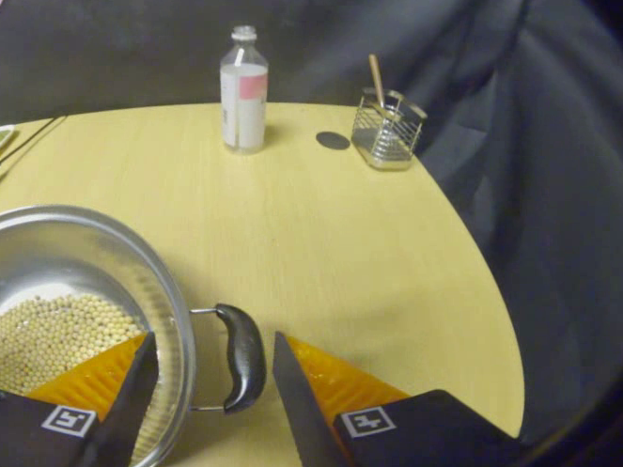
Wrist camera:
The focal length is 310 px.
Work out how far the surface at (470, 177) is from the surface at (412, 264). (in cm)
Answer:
Around 58.2 centimeters
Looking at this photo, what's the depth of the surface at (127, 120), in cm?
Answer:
Around 42.1 centimeters
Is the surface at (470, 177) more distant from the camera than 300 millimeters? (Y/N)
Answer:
Y
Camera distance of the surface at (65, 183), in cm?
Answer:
Around 30.1 centimeters
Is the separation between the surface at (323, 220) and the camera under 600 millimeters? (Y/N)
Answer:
Y
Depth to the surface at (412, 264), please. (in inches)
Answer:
Around 12.9 inches
